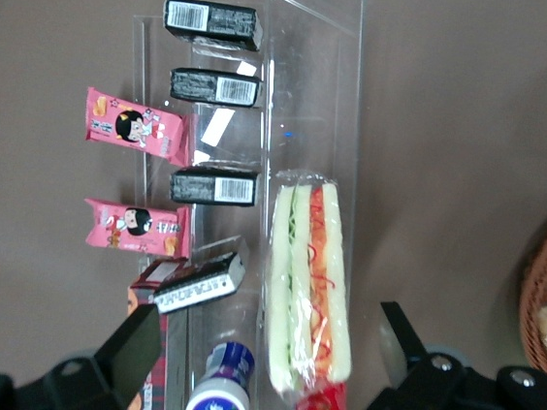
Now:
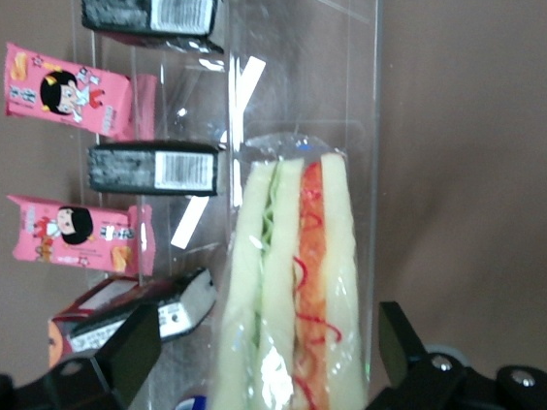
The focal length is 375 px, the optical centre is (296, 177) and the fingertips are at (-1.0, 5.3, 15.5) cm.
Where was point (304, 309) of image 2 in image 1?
[314, 272]
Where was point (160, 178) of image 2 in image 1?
[218, 194]
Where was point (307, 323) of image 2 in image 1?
[317, 279]
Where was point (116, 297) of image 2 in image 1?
[177, 272]
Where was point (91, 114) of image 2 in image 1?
[153, 142]
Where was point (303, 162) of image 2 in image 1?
[311, 188]
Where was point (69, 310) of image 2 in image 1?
[139, 281]
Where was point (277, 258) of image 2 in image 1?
[299, 245]
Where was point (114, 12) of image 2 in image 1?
[192, 89]
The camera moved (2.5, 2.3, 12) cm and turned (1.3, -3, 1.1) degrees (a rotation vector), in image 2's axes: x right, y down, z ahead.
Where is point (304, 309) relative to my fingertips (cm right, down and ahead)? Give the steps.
Same point in image 1: (314, 272)
Lens distortion: small
With the camera's turn undone = (314, 272) rotated by (-1.3, 3, -1.1) degrees = (336, 281)
Parallax in x = 336 − 304 = 32 px
Pixels from centre = 336 − 296 = 40 px
Depth = (focal length × move right − pixels from centre × move ahead) ÷ parallax = (375 × 2.5 − 40 × 12) ÷ 32 = (937.5 − 480) ÷ 32 = 457.5 ÷ 32 = 14.3 cm
Right of the camera = (x − centre x) × depth ÷ focal length = (304 − 296) × 14.3 ÷ 375 = 0.3 cm
Down from the camera = (y − centre y) × depth ÷ focal length = (309 − 177) × 14.3 ÷ 375 = 5.0 cm
From the fingertips = (right, down, depth) − fingertips = (0.3, 5.0, 14.3) − (-1.0, 5.3, 15.5) = (1.3, -0.3, -1.2) cm
Would closing now pinch that exact spot? yes
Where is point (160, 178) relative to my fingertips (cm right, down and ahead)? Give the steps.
Same point in image 1: (218, 194)
Lens distortion: small
With the camera's turn undone = (218, 194) rotated by (-1.3, 3, -1.1) degrees = (239, 204)
Parallax in x = 239 − 160 = 79 px
Pixels from centre = 239 − 296 = -57 px
Depth = (focal length × move right − pixels from centre × move ahead) ÷ parallax = (375 × 2.5 − (-57) × 12) ÷ 79 = (937.5 − (-684)) ÷ 79 = 1621.5 ÷ 79 = 20.5 cm
Right of the camera = (x − centre x) × depth ÷ focal length = (160 − 296) × 20.5 ÷ 375 = -7.4 cm
Down from the camera = (y − centre y) × depth ÷ focal length = (178 − 177) × 20.5 ÷ 375 = 0.1 cm
From the fingertips = (right, down, depth) − fingertips = (-7.4, 0.1, 20.5) − (-1.0, 5.3, 15.5) = (-6.4, -5.2, 5.0) cm
Would closing now pinch that exact spot? no
